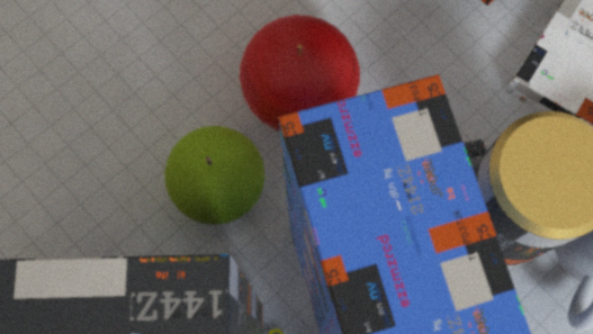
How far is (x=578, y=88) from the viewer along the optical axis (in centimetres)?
48.2

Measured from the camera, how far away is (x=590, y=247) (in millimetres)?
424

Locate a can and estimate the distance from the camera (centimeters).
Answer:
[546,183], 36.5 centimeters

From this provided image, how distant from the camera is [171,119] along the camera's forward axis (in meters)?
0.504

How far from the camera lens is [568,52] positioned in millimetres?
489

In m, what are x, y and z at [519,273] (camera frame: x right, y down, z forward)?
(0.142, 0.068, 0.475)

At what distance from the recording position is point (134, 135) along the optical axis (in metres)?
0.501

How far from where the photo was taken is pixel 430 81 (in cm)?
27.0

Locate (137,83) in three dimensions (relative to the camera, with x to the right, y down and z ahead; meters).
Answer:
(-0.105, -0.055, 0.510)

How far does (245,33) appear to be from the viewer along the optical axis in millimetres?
519

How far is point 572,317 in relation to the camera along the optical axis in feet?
1.402
